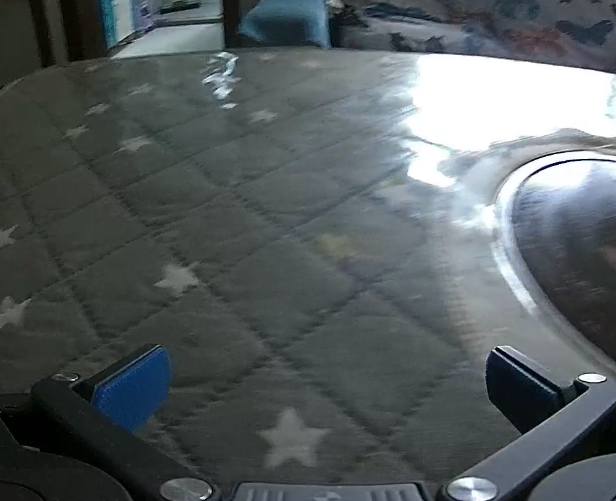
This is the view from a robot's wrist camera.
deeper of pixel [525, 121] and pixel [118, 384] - Pixel [525, 121].
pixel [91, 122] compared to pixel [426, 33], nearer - Pixel [91, 122].
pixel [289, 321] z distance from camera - 21.0 cm.
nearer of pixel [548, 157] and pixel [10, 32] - Pixel [548, 157].
